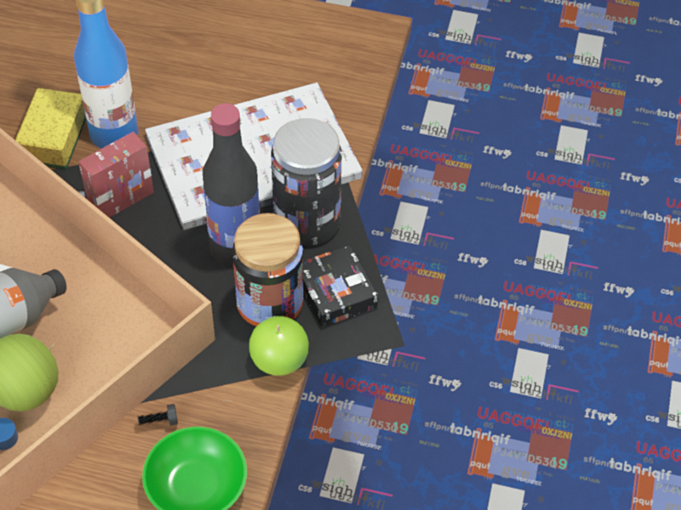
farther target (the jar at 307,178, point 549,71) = point 549,71
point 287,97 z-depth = 1.66 metres
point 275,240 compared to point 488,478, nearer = point 275,240
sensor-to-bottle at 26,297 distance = 1.39 metres
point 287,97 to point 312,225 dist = 0.23 metres
